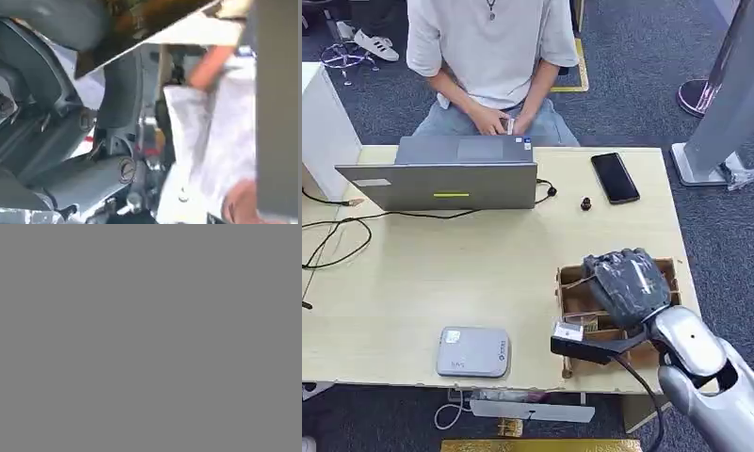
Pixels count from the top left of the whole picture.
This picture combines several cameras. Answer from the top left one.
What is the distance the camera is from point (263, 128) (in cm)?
31.1

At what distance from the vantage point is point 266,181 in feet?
0.953

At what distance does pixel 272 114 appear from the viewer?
1.038 feet

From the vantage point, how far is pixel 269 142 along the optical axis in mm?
305

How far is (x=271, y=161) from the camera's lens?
0.298m

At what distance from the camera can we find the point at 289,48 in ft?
1.129

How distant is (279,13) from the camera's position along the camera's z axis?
364mm

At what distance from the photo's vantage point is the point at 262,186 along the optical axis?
0.948ft

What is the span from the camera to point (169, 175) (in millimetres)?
2079
